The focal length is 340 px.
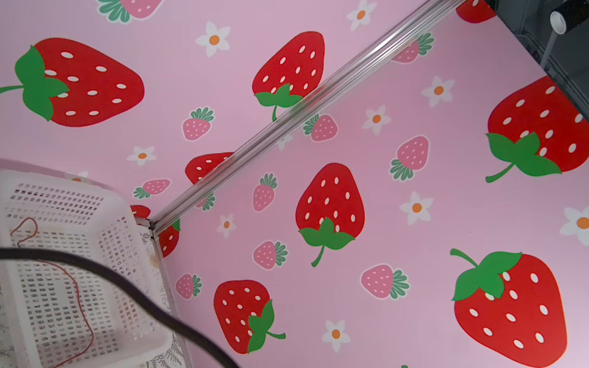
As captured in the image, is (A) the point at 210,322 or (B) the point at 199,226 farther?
(B) the point at 199,226

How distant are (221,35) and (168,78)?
125 millimetres

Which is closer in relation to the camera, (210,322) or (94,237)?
(94,237)

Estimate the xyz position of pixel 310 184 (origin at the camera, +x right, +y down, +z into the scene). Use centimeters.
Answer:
(3.8, 0.6, 82.0)

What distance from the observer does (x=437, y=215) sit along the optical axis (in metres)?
0.672

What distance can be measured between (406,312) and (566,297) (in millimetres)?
257

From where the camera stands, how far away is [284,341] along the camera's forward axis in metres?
0.753

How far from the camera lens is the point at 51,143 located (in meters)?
0.658

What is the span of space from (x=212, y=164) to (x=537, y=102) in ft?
2.341

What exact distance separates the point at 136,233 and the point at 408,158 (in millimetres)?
601

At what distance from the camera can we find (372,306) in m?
0.683

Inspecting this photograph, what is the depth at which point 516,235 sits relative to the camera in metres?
0.603

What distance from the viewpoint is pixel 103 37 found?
0.560 meters

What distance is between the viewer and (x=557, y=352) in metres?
0.535

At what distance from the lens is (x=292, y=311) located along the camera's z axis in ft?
2.496

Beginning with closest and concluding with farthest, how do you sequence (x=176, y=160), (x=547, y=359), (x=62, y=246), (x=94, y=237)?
(x=547, y=359), (x=62, y=246), (x=94, y=237), (x=176, y=160)

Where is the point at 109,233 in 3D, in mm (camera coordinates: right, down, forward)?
(-411, 107, 753)

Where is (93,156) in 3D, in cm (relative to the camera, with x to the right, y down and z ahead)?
(-42.1, -4.8, 72.8)

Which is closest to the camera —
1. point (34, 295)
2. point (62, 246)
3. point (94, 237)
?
point (34, 295)

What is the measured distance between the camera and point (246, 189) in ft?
2.963

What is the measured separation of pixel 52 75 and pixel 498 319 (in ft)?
2.742

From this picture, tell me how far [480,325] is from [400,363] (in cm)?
16.0

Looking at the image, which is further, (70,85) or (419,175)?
(419,175)
